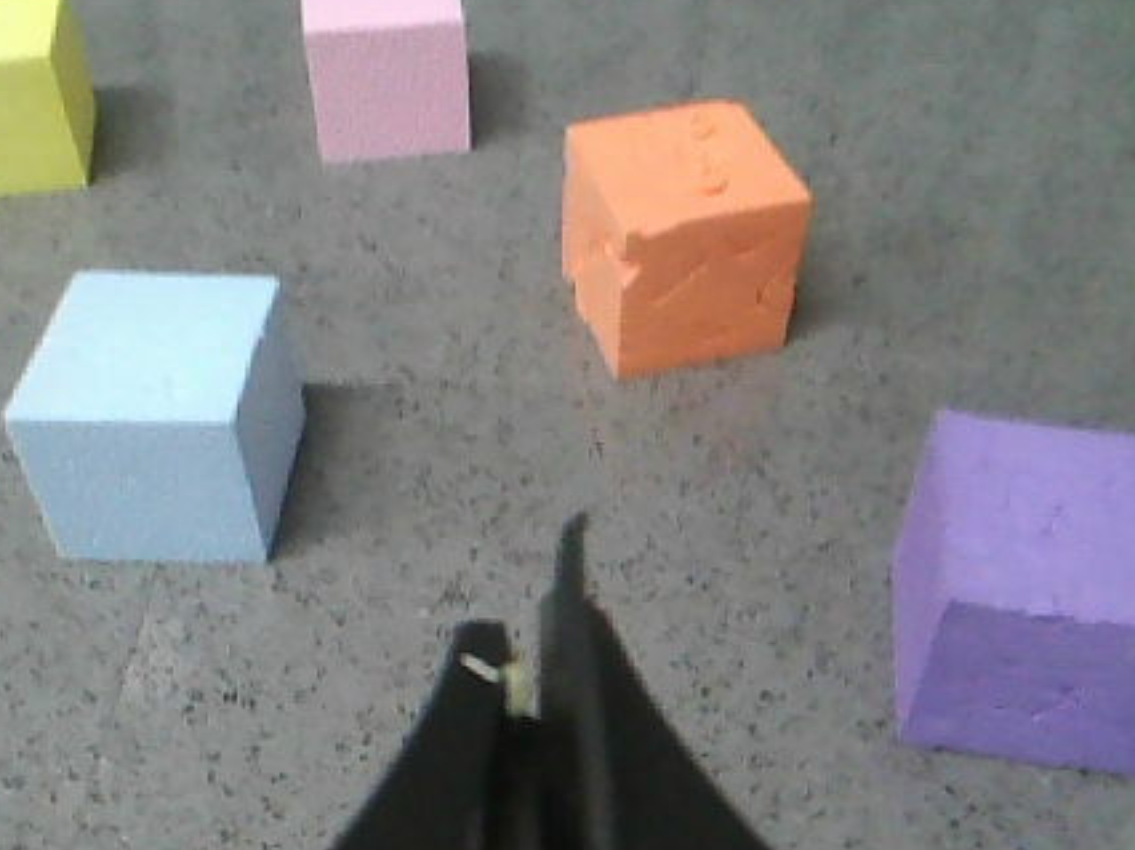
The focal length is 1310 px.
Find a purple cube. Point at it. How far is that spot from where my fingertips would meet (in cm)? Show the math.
Where the fingertips would meet: pixel (545, 718), depth ~ 11.7 cm
Purple cube: pixel (1056, 587), depth ~ 28.6 cm
Ahead = object depth - fingertip depth = 28.6 - 11.7 = 16.9 cm
Right of the fingertips ~ 11.5 cm
Down from the fingertips ~ 1.8 cm
Total distance = sqrt(ahead**2 + right**2 + down**2) = sqrt(16.9**2 + 11.5**2 + 1.8**2) = 20.5 cm
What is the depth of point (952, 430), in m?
0.321
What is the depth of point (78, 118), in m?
0.506
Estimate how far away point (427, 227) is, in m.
0.483
